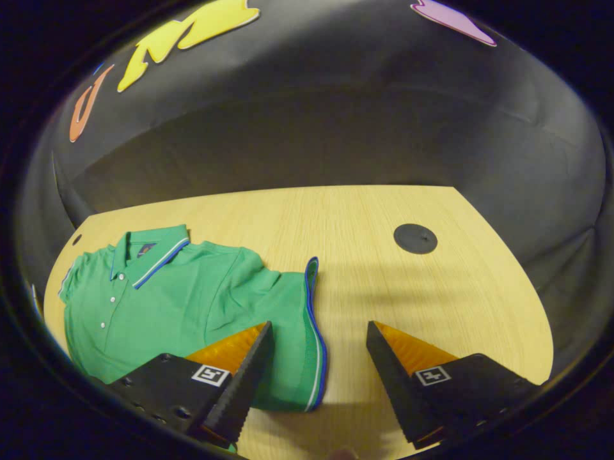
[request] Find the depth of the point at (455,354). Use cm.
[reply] 9.7 centimetres
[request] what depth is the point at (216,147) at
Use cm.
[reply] 28.4 centimetres
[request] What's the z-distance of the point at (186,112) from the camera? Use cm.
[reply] 22.3 centimetres
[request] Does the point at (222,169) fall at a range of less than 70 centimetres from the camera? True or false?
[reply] True
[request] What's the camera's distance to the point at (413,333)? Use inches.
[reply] 4.9 inches
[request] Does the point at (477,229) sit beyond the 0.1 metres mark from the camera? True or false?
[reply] True
